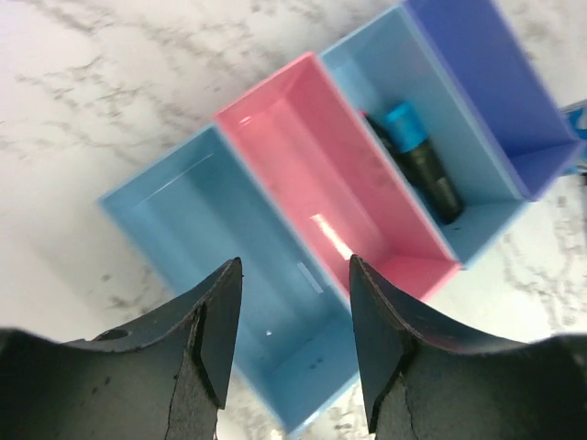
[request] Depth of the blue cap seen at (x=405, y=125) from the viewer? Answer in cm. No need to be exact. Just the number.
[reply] 28
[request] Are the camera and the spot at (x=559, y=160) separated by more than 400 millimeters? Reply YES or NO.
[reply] NO
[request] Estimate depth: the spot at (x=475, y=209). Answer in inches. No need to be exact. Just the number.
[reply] 11
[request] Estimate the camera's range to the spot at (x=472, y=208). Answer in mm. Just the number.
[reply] 292
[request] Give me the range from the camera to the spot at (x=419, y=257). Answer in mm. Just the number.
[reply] 266
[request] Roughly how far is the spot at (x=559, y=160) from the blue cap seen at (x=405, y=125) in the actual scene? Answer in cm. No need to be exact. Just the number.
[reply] 12
